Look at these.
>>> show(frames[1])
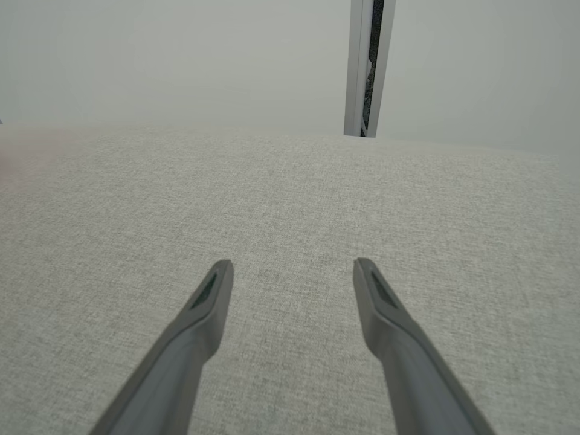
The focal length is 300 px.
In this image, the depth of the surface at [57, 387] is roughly 4.7 in.
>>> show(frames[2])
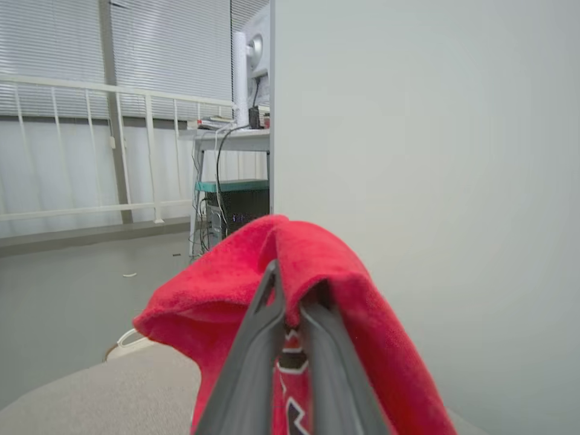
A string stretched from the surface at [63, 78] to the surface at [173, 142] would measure 29.4 in.
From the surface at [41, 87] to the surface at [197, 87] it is 38.1 in.
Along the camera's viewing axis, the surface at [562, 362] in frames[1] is 4.8 in out.
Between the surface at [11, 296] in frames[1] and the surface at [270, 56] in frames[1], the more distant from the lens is the surface at [270, 56] in frames[1].
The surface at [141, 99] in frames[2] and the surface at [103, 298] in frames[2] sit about 56.1 in from each other.
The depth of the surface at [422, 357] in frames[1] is 2.6 in.
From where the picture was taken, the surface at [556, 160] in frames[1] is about 10.9 in away.
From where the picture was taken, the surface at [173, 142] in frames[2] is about 92.2 in away.
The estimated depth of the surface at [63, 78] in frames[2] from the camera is 75.0 in.
